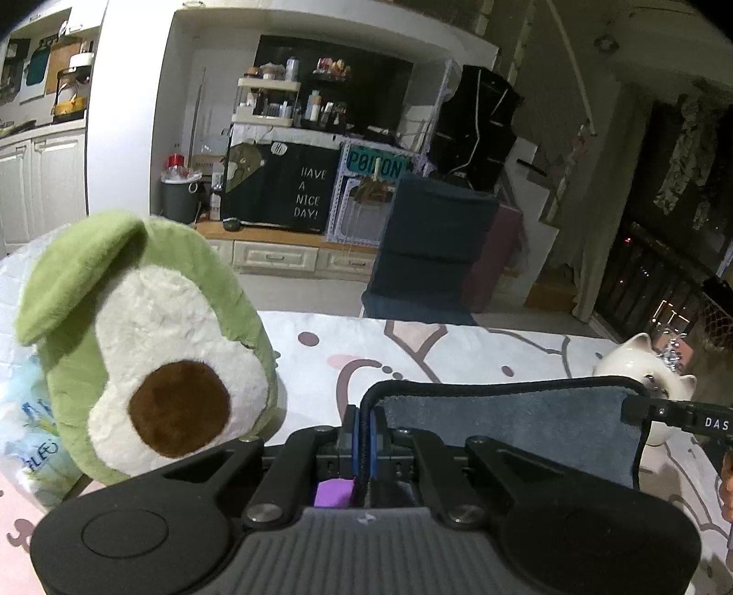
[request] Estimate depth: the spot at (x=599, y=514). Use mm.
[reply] 50 mm.
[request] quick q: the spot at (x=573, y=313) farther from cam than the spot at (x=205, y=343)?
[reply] Yes.
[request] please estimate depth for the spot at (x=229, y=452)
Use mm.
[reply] 85 mm.
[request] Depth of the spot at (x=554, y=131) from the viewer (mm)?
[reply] 1657 mm.
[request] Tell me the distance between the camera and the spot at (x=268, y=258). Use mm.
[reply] 1861 mm.
